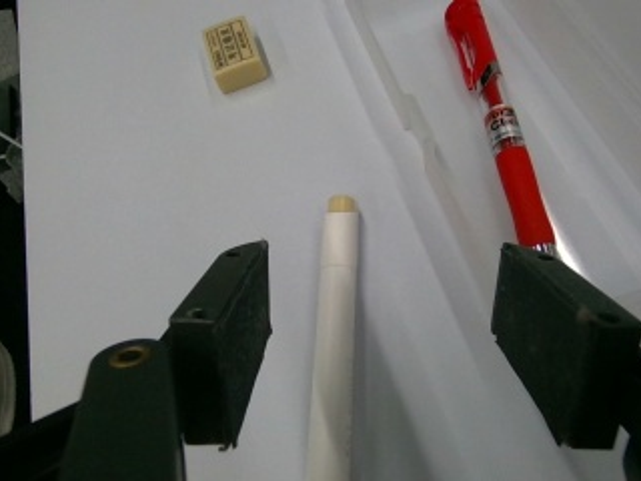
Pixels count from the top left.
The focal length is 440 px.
What's the camera depth reading for the red pen? Measure in inches. No need to be exact.
6
Estimate the camera's range to the spot at x=445, y=313. Measure in inches. No need to be exact.
6
Can you see the slim white pen?
yes
what is distance of the spot at x=201, y=211 to the camera
Measure in inches. No need to be exact.
7
